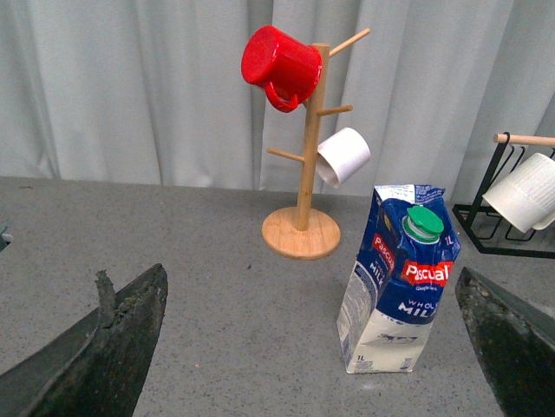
Judging by the photo, are the gripper fingertips left of the small white cup or right of it? Left.
Looking from the small white cup in the image, is the red mug up or down? Up.
If the camera-carrying gripper advances 20 centimeters, do the fingertips stop short of the point even with the red mug? Reply YES or NO. YES.
